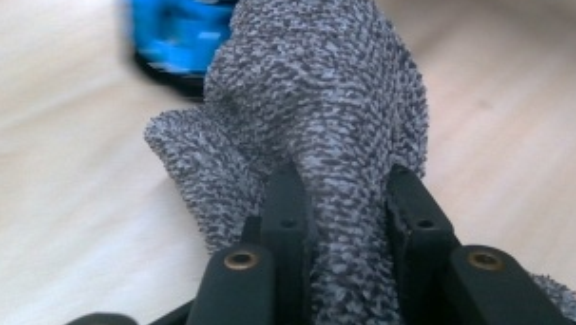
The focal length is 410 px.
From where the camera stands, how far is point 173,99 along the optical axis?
0.569 feet

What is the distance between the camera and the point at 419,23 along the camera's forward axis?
20.9 centimetres

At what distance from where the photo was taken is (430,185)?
174 mm

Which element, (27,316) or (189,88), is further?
(189,88)

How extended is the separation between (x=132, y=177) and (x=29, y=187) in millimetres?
36

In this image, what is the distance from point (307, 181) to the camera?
0.287ft

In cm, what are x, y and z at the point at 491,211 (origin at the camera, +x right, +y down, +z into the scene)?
(8.7, 2.1, 17.3)

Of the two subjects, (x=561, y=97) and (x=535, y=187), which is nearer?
(x=535, y=187)

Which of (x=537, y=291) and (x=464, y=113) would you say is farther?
(x=464, y=113)

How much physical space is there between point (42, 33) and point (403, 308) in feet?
0.592

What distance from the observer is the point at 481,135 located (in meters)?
0.188

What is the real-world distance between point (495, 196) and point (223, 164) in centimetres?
12.5

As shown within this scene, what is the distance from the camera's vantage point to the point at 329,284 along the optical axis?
7.7cm

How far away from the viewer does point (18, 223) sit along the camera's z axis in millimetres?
147

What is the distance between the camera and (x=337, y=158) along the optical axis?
8.7 cm

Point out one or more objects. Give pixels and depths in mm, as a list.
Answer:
- grey knitted cloth (326, 113): 92 mm

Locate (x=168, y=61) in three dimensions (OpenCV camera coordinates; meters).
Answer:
(-0.048, -0.041, 0.170)

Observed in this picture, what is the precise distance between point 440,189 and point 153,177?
4.63 inches
